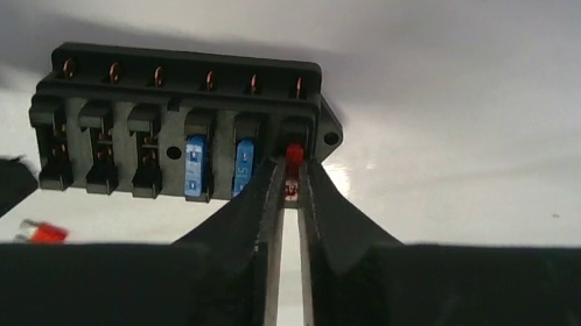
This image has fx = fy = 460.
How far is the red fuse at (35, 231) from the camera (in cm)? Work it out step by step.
Actual size ≈ 2.2 cm
Edge pixels: (19, 231), (67, 231)
Size in pixels = 67 - 19 = 48 px
Depth = focal length × actual size / size in pixels = 460 × 2.2 / 48 = 21.1 cm
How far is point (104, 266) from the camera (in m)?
0.032
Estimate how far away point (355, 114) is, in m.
0.176
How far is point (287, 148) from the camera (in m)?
0.149
